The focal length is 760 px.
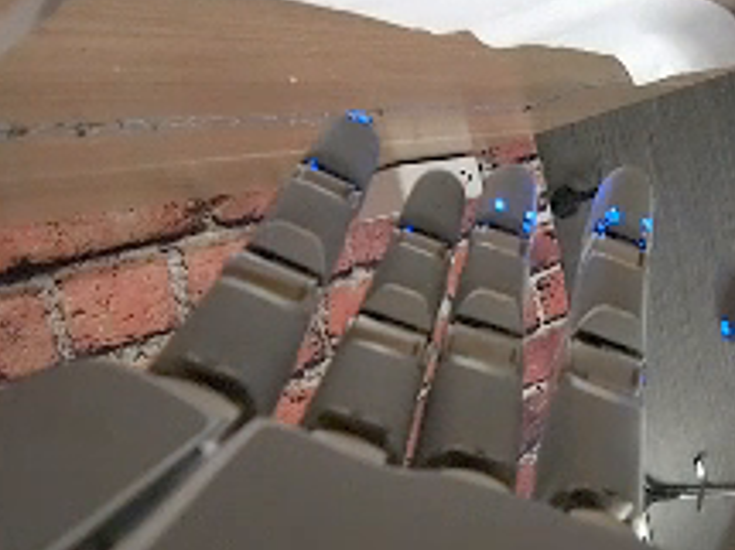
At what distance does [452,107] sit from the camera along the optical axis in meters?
0.54

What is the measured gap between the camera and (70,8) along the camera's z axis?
22.7 centimetres

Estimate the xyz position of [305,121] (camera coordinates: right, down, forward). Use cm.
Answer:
(-2.9, -8.0, 45.6)

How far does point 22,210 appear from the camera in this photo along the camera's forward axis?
1.816 ft

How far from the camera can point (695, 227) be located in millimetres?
1912

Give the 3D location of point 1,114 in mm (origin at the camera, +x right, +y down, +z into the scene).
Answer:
(-124, -53, 318)

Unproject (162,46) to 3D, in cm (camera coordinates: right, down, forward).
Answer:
(-6.2, -6.9, 27.5)

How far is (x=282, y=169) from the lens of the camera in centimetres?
64.8

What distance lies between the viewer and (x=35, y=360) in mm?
606

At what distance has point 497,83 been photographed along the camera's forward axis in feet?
1.59

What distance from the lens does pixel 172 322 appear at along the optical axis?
0.68 metres

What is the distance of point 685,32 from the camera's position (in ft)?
1.34
